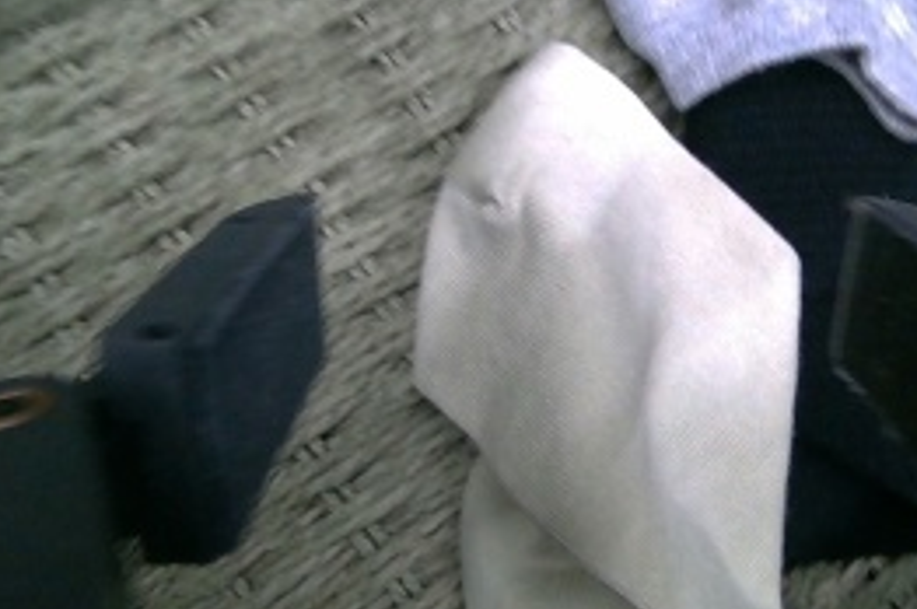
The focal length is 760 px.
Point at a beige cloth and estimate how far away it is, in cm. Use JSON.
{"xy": [610, 292], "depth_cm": 13.0}
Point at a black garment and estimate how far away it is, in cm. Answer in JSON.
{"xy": [785, 134], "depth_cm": 15.3}
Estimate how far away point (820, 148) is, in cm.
15.3
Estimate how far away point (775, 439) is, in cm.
13.6
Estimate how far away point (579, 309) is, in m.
0.130
